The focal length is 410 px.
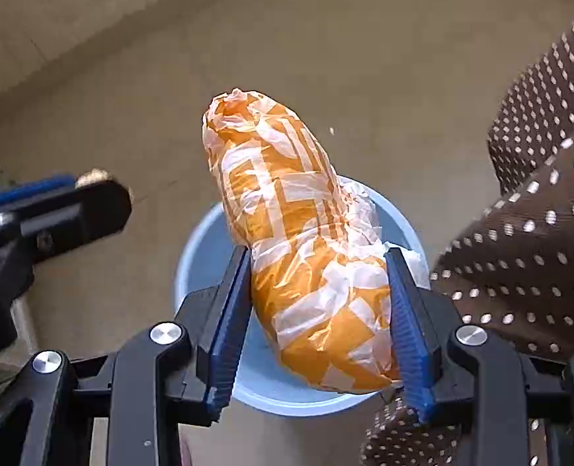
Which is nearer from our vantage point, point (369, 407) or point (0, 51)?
point (369, 407)

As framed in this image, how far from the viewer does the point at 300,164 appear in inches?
5.26

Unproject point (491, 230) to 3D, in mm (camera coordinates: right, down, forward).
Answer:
(72, 1, 132)

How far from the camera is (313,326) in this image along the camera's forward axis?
108 millimetres

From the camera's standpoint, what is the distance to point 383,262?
0.395 ft

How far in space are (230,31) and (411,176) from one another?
1.843 feet

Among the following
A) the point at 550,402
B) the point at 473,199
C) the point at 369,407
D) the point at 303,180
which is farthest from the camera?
the point at 473,199

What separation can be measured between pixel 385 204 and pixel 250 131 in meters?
0.28

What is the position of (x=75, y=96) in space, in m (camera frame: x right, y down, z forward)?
(-0.551, -0.324, 0.906)

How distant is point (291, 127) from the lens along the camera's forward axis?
0.459 ft

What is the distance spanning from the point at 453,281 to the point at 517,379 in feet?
0.36

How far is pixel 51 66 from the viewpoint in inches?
34.58

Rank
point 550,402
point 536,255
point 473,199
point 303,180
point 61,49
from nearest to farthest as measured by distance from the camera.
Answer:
point 550,402 → point 536,255 → point 303,180 → point 473,199 → point 61,49

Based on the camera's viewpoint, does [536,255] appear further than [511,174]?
No

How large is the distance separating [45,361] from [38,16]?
100.9 centimetres

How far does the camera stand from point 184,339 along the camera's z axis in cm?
8.6

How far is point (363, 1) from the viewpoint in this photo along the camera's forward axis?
2.811 ft

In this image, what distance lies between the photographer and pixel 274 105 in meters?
0.15

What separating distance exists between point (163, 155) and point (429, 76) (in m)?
0.57

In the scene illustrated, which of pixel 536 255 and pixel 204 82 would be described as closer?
pixel 536 255

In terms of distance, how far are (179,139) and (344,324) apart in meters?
0.76

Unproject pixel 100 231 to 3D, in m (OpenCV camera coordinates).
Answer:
(-0.060, 0.001, 0.123)

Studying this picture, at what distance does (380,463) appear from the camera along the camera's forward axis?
26.0cm
